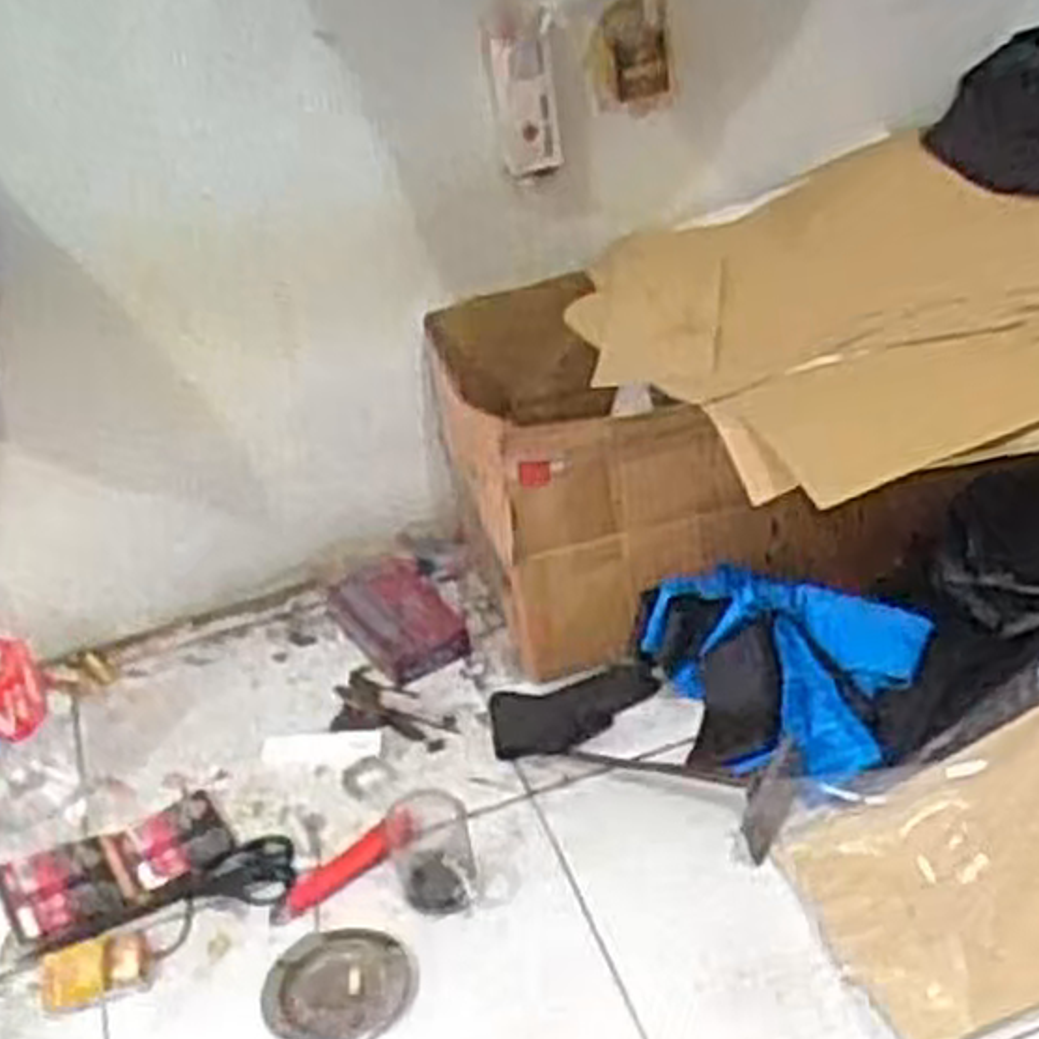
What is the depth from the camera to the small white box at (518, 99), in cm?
141.1
